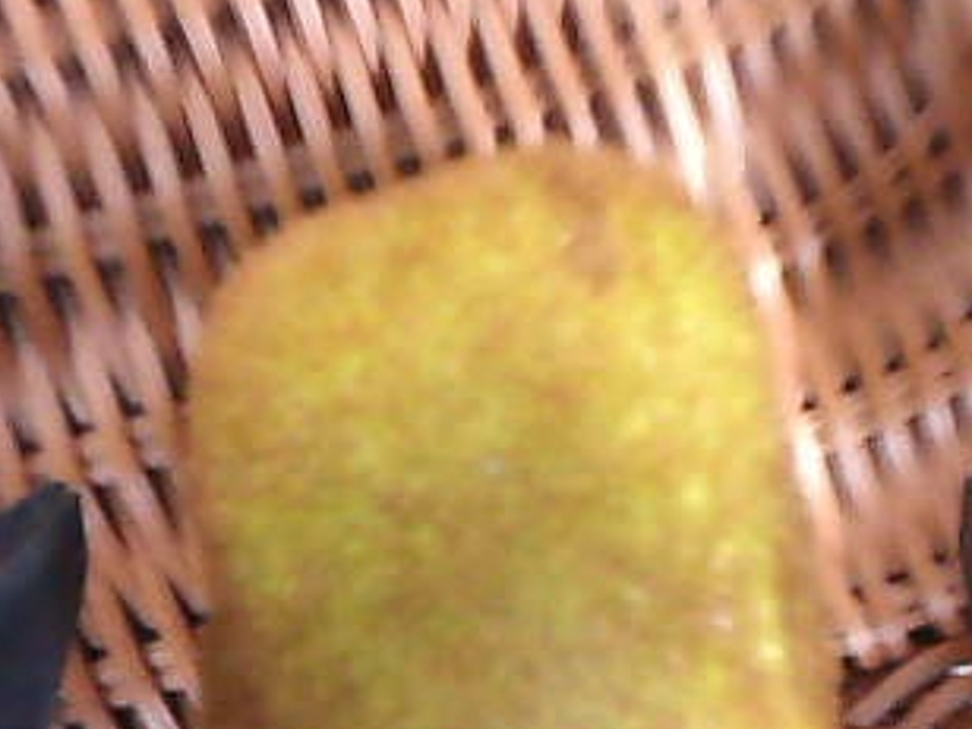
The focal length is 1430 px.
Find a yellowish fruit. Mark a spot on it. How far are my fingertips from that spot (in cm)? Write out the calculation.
Where the fingertips would meet: at (539, 516), depth ≈ 12.3 cm
Yellowish fruit: at (506, 550), depth ≈ 10.8 cm
Forward = object depth - fingertip depth = 10.8 - 12.3 = -1.5 cm
Right of the fingertips ≈ -0.3 cm
Down from the fingertips ≈ -0.1 cm
Total distance = √(forward² + right² + down²) = √((-1.5)² + (-0.3)² + (-0.1)²) = 1.5 cm
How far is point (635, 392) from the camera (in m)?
0.111
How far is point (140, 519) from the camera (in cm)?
15.3
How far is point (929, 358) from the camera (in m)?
0.160
